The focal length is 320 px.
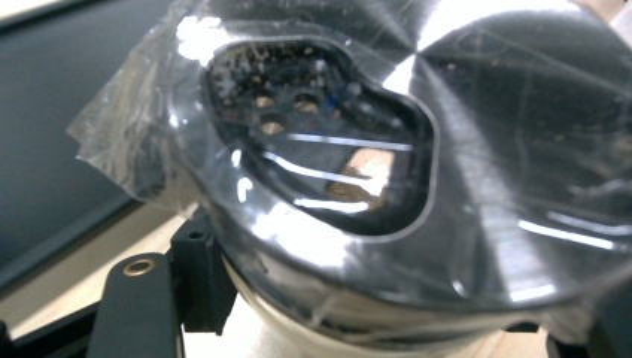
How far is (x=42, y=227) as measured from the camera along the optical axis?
0.148m

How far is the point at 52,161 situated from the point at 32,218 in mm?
33

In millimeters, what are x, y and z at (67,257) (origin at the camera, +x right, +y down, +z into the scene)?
(-111, 35, 144)

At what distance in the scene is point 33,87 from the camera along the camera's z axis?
0.200 meters

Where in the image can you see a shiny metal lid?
[418,149]

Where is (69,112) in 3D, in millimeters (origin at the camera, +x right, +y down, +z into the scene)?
(-145, -39, 189)

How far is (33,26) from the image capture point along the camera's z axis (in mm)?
237

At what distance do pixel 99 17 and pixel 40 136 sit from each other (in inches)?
4.82

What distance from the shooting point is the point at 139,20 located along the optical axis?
24.6 cm

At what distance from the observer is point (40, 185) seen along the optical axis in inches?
6.32

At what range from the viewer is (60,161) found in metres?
0.169

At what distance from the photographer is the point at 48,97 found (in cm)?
19.5

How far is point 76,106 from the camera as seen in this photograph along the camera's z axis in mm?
191

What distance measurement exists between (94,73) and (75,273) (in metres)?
0.133

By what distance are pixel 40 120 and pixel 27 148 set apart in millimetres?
21
